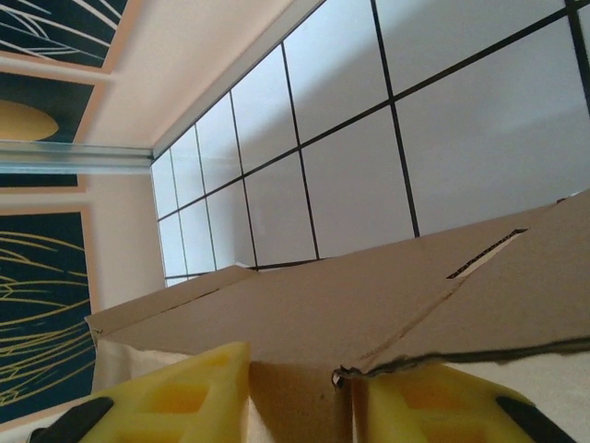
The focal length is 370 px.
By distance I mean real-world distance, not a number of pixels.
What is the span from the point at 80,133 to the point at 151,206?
0.595 feet

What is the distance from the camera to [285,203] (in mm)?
341

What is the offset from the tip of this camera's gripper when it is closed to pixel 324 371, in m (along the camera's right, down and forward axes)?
(0.005, -0.003, -0.014)

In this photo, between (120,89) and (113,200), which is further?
(113,200)

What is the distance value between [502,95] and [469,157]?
3.5 centimetres

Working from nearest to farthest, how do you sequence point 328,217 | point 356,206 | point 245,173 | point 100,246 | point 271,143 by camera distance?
point 356,206 < point 328,217 < point 271,143 < point 245,173 < point 100,246

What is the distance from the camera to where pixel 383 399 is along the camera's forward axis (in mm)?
62

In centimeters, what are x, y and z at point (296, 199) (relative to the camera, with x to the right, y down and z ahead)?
(0.1, -2.3, 32.9)

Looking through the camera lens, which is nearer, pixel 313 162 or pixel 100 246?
pixel 313 162

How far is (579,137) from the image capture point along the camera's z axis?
6.46 inches

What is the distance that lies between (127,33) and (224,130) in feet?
0.43

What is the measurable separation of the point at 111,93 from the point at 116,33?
12.6 centimetres

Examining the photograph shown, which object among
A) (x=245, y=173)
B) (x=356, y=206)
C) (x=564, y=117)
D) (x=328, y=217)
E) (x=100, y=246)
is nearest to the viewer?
(x=564, y=117)

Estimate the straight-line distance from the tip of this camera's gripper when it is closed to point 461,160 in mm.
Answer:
164

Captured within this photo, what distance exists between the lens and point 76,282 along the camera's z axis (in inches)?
23.83

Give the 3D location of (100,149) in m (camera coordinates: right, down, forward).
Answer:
(-0.337, -0.131, 0.629)

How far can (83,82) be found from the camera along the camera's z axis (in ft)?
1.38

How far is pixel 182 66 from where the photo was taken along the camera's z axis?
41.1 centimetres

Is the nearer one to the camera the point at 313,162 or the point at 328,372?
the point at 328,372

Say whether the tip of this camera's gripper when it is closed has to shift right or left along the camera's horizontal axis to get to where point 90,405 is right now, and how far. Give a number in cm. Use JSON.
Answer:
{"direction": "left", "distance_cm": 3.7}

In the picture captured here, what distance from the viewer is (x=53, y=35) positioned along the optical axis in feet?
1.10

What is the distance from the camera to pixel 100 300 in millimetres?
620

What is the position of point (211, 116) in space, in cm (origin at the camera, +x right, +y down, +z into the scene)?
(-10.2, -13.2, 44.4)

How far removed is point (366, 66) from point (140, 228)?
0.55 metres

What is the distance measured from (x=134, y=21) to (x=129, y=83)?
0.12m

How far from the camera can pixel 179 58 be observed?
1.294 feet

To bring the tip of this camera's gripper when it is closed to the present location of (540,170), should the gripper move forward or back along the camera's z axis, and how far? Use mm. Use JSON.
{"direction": "forward", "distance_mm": 84}
